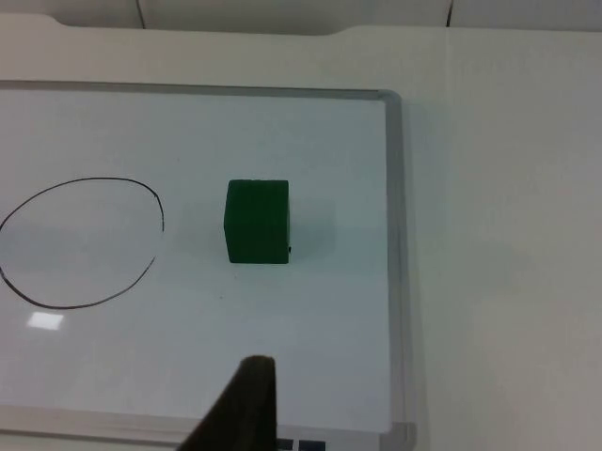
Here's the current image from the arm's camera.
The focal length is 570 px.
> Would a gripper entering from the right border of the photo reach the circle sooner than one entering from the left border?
No
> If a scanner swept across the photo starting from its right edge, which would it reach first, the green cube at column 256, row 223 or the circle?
The green cube
